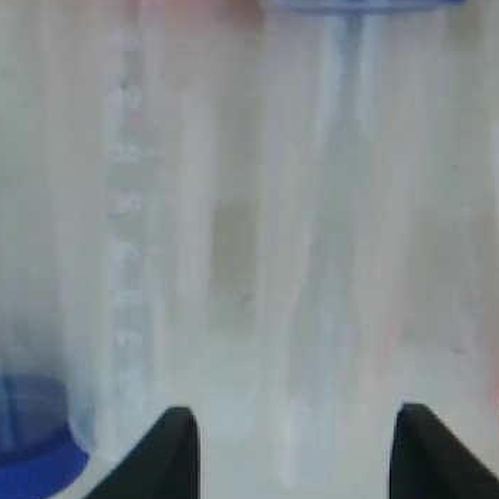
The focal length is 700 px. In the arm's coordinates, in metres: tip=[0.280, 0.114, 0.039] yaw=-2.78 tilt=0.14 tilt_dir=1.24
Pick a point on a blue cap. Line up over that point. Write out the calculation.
Blue cap: pixel (9, 478)
Where the gripper would land: (312, 324)
Gap right in the image ~ -0.063 m
Gap up in the image ~ -0.028 m
Image right, in the arm's axes = (cos(yaw), sin(yaw)) = (cos(-2.78), sin(-2.78)) = (-0.935, -0.354)
Image up, in the arm's axes = (-sin(yaw), cos(yaw)) = (0.354, -0.935)
Move = gap right * image right + gap up * image up = -0.063 * (-0.935, -0.354) + (-0.028) * (0.354, -0.935) = (0.049, 0.048) m
Target = tip + move = (0.280, 0.114) + (0.049, 0.048) = (0.329, 0.162) m
Distance to move = sqrt(0.049**2 + 0.048**2) = 0.069 m
Lined up already (within 0.02 m)? 0.069 >= 0.02, so no
